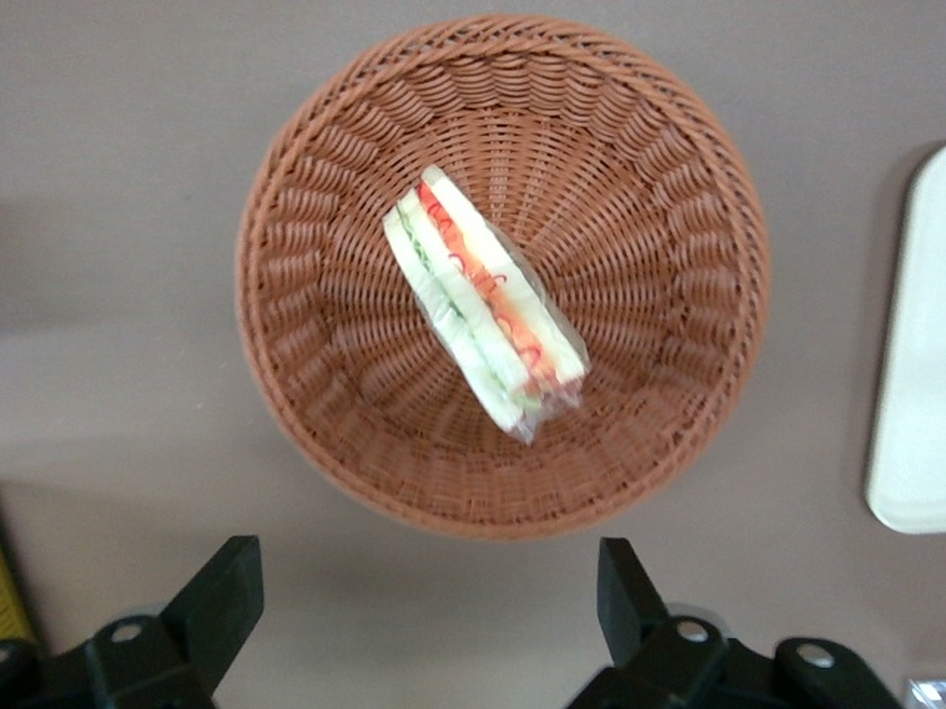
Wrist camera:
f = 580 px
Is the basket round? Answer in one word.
Yes
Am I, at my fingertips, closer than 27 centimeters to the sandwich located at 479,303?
yes
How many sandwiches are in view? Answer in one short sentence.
There is one sandwich.
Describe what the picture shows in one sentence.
A wrapped sandwich lies in a round brown woven basket on a grey surface, with black gripper fingers at the bottom and part of a white object at the right edge.
